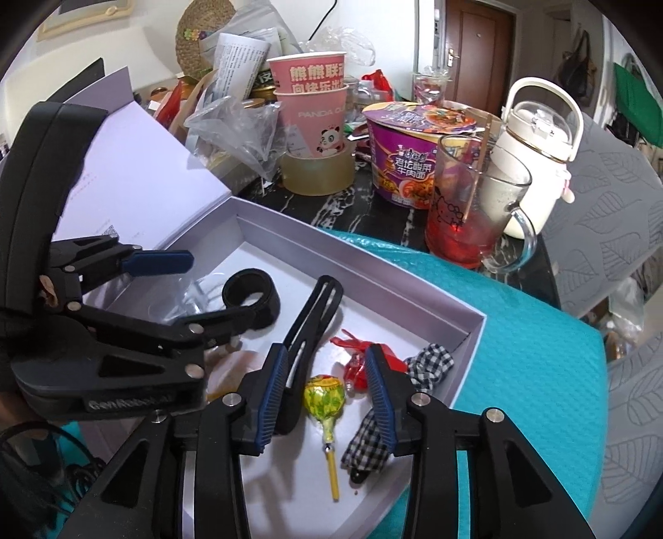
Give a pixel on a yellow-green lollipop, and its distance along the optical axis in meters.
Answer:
(325, 398), 0.136 meters

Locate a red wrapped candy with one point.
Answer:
[361,365]

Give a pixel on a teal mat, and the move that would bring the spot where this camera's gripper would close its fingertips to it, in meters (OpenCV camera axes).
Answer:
(518, 373), offset (0.148, 0.034, 0.018)

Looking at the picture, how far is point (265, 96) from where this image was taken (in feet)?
1.03

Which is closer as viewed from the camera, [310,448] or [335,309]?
[310,448]

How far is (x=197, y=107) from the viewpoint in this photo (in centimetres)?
21.4

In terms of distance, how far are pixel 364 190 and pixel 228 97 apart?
204 mm

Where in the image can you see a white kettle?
(535, 145)

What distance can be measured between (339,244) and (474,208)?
4.41 inches

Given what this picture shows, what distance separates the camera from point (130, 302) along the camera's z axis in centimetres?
16.1

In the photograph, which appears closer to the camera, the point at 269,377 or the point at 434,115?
the point at 269,377

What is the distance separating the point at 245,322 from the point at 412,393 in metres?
0.10

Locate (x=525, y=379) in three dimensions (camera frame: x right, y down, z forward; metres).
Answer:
(0.155, 0.075, 0.143)

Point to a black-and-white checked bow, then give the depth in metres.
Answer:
(427, 365), 0.138 metres

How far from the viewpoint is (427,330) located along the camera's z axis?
0.16 meters

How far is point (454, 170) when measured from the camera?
6.26 inches

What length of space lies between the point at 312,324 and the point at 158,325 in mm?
97

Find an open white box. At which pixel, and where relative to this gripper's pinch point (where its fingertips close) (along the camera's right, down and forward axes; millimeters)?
(414, 286), offset (52, -34, 18)

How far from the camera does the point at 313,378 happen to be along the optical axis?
14.6 centimetres

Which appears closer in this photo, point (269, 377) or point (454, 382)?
point (269, 377)

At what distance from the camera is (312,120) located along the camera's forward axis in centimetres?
23.7

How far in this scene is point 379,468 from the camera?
0.364 ft

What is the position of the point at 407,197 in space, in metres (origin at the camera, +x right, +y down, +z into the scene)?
(0.095, -0.099, 0.275)
